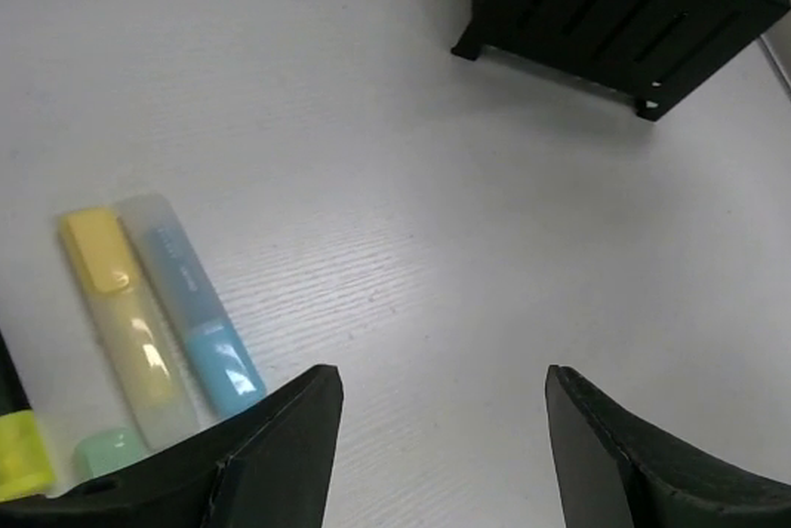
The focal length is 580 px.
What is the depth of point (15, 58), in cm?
28.8
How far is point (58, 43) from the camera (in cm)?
29.9
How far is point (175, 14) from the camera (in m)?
0.331
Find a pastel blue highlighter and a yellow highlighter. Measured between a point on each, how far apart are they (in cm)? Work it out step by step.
Pastel blue highlighter: pixel (221, 364), depth ≈ 27.2 cm
Yellow highlighter: pixel (107, 269), depth ≈ 26.3 cm
Difference in the image plane ≈ 6.6 cm
Depth difference = 27.2 − 26.3 = 0.9 cm
Straight-line distance = √(difference in the image plane² + depth difference²) = √(6.6² + 0.9²) = 6.7 cm
